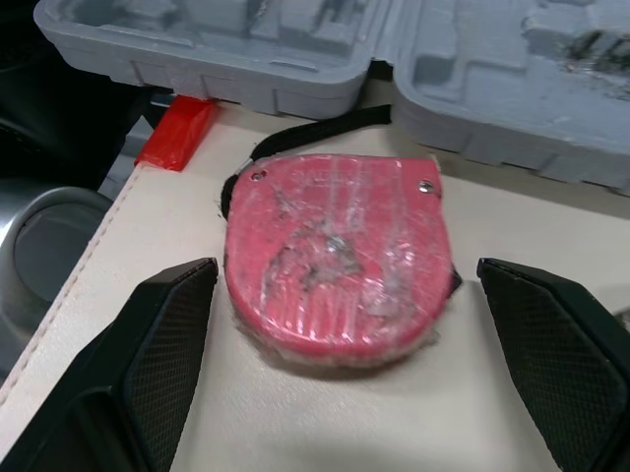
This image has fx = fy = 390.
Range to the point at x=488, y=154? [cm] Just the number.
11.9
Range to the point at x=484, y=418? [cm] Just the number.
8.8
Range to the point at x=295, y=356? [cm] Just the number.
7.9
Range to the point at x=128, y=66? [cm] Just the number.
12.7
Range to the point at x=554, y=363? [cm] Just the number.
7.0
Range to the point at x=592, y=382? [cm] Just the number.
6.1
